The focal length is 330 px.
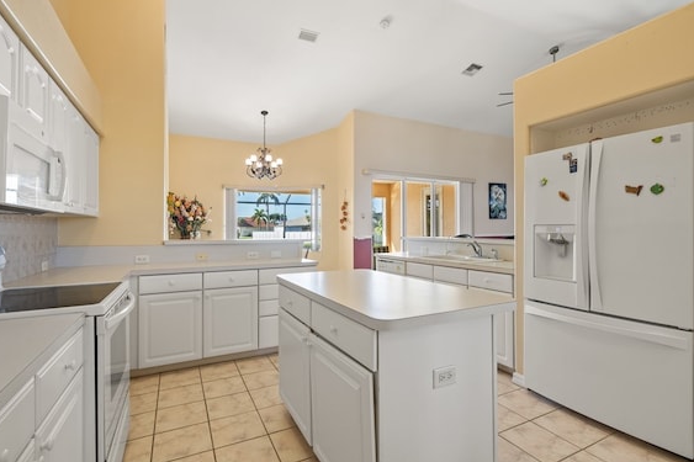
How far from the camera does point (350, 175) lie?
5422 mm

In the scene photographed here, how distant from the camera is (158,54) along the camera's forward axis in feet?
9.97

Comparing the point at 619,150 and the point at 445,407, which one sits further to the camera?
the point at 619,150

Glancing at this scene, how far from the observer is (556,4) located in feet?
10.6

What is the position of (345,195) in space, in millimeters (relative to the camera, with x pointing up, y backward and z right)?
(608, -5614, -25)

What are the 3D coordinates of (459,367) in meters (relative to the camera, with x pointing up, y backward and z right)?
(-0.54, -1.29, 0.44)

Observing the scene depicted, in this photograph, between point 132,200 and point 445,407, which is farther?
point 132,200

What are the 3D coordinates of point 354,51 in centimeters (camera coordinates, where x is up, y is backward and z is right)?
(214, -392, 9)

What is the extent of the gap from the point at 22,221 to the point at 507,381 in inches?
145

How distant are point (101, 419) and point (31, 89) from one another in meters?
1.57

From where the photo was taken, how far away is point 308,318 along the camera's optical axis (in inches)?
65.6

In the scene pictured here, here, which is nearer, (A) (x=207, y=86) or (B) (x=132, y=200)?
(B) (x=132, y=200)

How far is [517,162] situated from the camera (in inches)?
108

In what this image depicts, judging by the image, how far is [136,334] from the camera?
2.60m

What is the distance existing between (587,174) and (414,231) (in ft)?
14.5

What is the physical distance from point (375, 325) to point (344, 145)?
4.91 meters

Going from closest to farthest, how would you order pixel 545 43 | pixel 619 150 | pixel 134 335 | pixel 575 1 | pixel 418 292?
1. pixel 418 292
2. pixel 619 150
3. pixel 134 335
4. pixel 575 1
5. pixel 545 43

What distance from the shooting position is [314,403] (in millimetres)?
1600

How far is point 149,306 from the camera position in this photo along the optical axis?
263 centimetres

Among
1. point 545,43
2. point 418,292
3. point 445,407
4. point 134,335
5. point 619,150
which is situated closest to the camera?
point 445,407

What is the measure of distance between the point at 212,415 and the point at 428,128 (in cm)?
552

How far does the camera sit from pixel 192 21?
331cm

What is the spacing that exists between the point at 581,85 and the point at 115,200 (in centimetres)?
379
